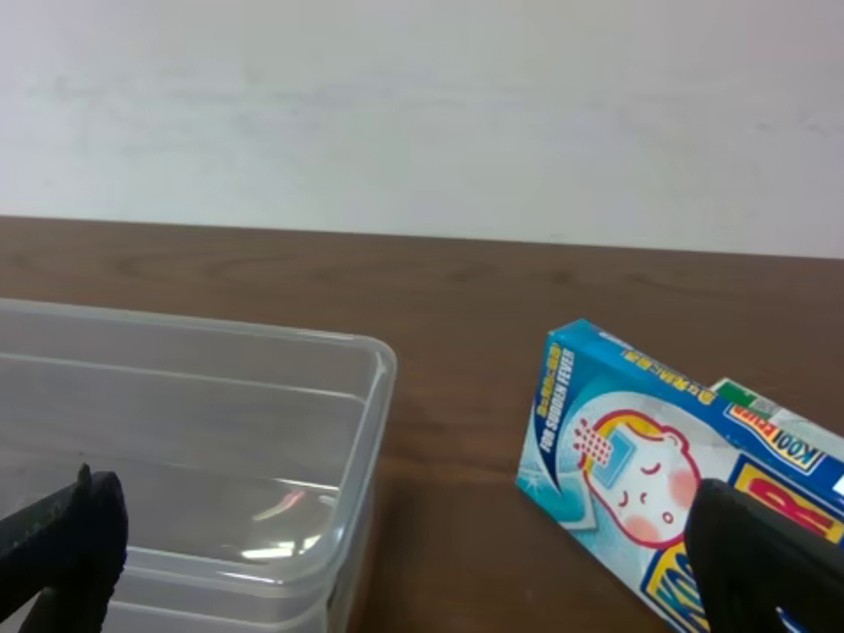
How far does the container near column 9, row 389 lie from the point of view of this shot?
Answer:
I'd estimate 0.315 m.
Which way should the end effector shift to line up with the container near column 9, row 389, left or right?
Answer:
Left, as far as I can tell.
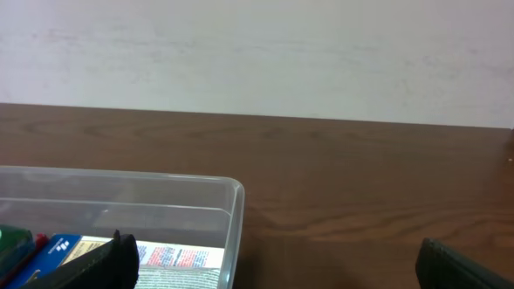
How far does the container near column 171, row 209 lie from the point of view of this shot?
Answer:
I'd estimate 0.285 m.
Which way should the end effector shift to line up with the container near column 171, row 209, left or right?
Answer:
Left, as far as I can tell.
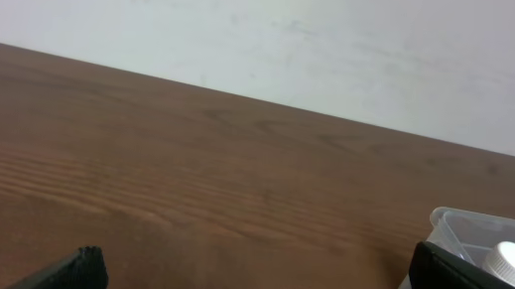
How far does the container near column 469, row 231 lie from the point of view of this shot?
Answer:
I'd estimate 0.279 m.
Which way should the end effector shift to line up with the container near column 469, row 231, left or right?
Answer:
Right, as far as I can tell.
